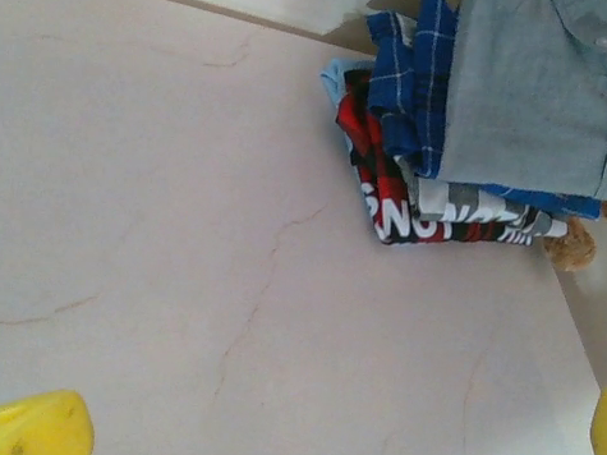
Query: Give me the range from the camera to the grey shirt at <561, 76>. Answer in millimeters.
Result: 379 mm
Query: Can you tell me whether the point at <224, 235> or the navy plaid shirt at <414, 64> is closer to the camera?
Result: The point at <224, 235>
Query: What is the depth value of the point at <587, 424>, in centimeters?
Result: 61.8 cm
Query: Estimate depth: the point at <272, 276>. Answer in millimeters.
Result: 433 mm
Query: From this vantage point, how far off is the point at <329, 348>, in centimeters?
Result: 43.7 cm
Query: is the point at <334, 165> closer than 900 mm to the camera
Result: Yes
